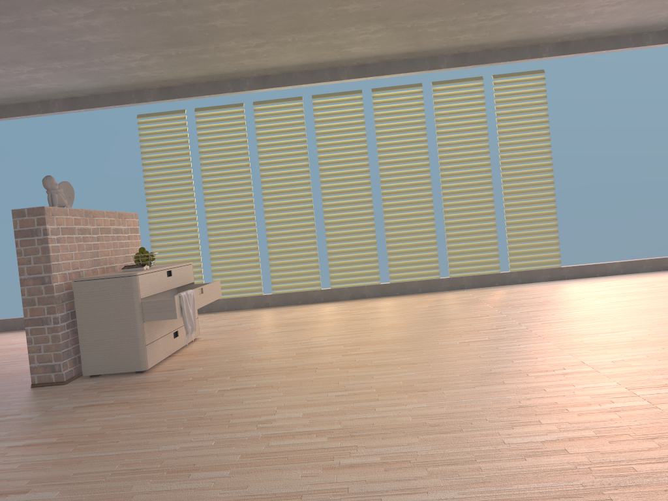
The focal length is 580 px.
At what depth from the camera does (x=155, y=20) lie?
14.4 feet

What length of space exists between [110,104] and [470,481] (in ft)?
19.2

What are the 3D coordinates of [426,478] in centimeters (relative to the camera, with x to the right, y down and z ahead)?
(27, 66, 168)

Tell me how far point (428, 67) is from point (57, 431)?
4992mm

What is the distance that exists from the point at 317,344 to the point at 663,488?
8.44 ft

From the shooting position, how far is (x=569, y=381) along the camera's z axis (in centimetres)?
249

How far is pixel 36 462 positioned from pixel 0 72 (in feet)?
14.3

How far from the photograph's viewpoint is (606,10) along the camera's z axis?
5.15m

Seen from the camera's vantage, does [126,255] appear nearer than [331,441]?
No

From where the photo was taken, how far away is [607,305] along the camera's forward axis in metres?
4.29

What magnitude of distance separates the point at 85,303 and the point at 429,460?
98.0 inches

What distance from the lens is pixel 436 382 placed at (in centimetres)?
268

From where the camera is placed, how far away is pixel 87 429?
249 centimetres

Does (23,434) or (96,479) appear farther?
(23,434)

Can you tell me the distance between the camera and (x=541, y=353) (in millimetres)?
3029

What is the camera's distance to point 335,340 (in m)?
3.98

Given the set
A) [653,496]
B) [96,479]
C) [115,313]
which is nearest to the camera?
[653,496]

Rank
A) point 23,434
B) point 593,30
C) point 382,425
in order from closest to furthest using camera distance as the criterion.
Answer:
point 382,425
point 23,434
point 593,30

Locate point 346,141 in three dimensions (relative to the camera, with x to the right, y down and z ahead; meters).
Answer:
(0.14, -1.17, 6.19)

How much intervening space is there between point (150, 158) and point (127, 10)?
2.31m

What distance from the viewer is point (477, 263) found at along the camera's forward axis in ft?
20.2

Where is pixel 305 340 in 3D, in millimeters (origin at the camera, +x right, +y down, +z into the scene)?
(-199, 635, 4063)
